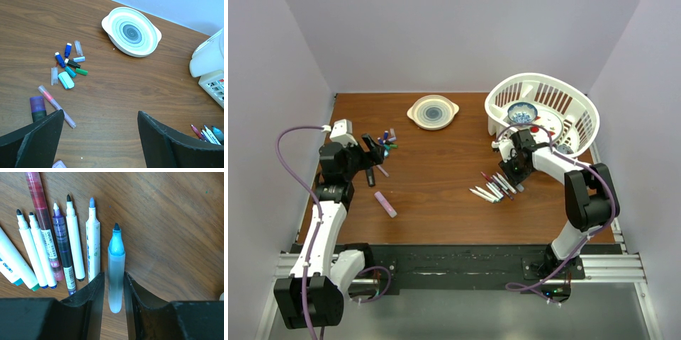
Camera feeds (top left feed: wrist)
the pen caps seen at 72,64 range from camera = 35.9 centimeters
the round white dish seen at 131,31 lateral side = right
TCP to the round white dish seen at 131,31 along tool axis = 38.1 centimeters
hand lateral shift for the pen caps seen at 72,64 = left 7.9 centimeters
